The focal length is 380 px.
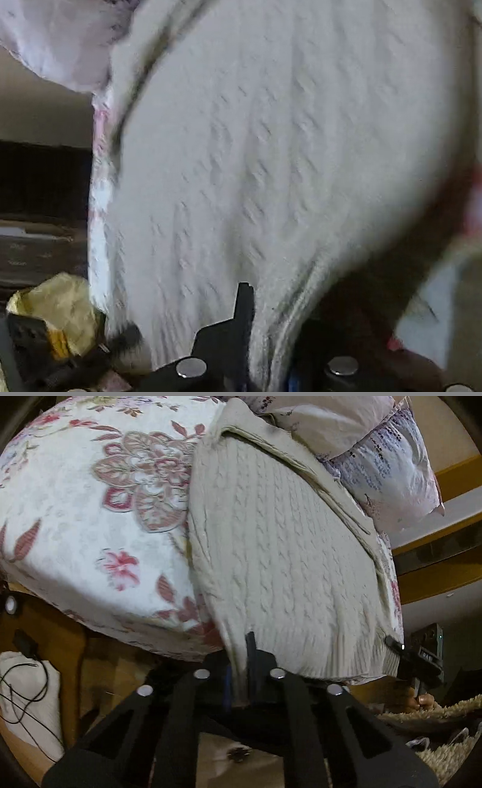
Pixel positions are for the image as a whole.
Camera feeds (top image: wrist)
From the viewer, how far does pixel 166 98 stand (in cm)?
33.0

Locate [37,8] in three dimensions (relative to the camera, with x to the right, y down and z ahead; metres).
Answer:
(-0.312, -0.282, 0.459)

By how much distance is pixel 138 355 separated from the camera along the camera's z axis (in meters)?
0.350

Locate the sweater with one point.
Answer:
(286, 95)

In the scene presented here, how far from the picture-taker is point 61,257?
3.077 meters

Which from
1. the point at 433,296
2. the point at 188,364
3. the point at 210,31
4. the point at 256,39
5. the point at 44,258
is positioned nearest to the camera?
the point at 188,364

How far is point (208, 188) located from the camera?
24.2 cm

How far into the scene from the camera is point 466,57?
99 mm

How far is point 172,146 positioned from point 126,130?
0.172m

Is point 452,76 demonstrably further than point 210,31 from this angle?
No

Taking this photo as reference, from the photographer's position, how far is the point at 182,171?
0.928ft

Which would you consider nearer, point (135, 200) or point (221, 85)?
point (221, 85)

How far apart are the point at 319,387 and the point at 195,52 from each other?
262mm

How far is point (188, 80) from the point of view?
28.9cm

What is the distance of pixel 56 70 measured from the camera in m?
0.595

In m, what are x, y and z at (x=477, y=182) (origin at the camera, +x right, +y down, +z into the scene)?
(0.074, -0.005, 0.101)

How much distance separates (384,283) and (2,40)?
705mm

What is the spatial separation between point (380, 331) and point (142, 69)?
1.220ft
